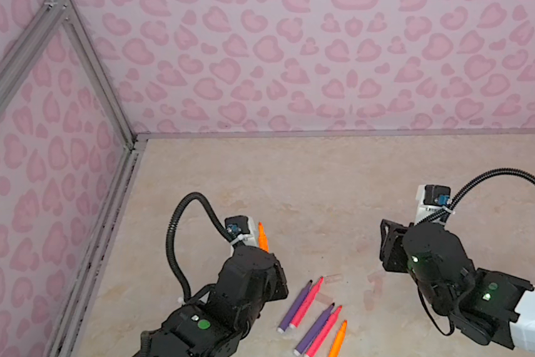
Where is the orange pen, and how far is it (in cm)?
(337, 341), 87.9 cm
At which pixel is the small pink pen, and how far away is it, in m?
(303, 310), 0.918 m
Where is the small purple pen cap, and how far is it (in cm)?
(288, 320), 90.5 cm
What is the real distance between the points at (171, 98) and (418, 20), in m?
0.628
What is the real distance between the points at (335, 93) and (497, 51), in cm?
39.4
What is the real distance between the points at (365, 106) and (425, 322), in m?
0.559
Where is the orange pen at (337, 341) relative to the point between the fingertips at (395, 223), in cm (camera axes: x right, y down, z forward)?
-9.8, 23.0, 7.7
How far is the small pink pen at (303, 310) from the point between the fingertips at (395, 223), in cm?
27.2
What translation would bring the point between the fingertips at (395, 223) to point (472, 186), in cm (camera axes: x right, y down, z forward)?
8.9, -6.6, -13.8
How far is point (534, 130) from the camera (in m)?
1.262
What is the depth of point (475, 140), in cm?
122.3
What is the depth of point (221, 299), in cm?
61.9
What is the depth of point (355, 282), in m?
0.963
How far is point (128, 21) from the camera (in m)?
1.018
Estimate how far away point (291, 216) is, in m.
1.073
